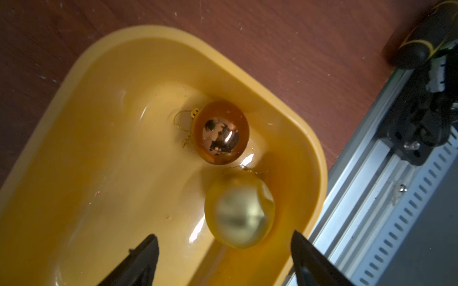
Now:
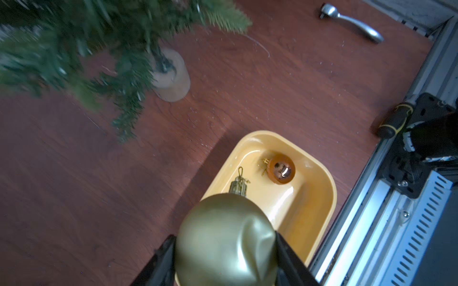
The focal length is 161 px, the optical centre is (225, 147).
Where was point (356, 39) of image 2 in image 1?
out of view
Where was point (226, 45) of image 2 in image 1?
out of view
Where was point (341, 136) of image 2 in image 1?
[337, 64]
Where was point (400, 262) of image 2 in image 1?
[379, 248]
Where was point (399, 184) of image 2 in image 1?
[407, 145]
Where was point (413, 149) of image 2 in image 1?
[442, 88]
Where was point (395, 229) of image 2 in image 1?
[383, 209]
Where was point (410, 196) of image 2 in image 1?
[413, 162]
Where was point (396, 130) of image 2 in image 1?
[433, 50]
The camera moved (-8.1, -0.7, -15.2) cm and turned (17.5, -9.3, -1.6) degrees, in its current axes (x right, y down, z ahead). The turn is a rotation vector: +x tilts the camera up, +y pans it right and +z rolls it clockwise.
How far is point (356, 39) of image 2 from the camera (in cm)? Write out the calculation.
In image 1: out of view, so can't triangulate
Estimated depth ≈ 36.5 cm
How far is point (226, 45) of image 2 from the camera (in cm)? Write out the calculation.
In image 1: out of view, so can't triangulate
Estimated depth ≈ 36.0 cm
